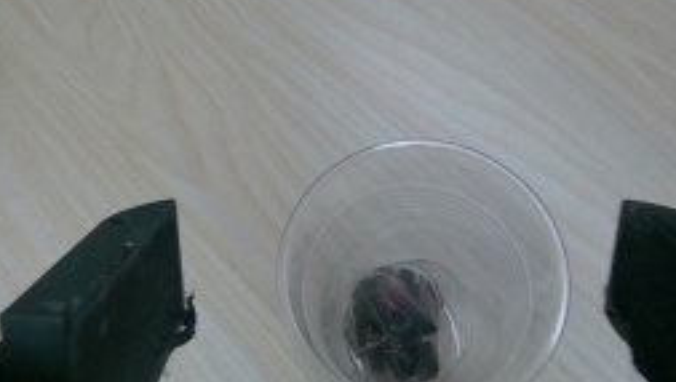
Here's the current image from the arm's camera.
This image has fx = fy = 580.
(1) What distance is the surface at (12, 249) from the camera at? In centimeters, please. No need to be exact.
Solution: 25 cm
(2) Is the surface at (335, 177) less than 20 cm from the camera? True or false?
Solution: True
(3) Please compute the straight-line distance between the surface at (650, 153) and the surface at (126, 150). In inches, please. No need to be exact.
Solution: 9 in
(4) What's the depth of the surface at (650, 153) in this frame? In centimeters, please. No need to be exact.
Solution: 25 cm
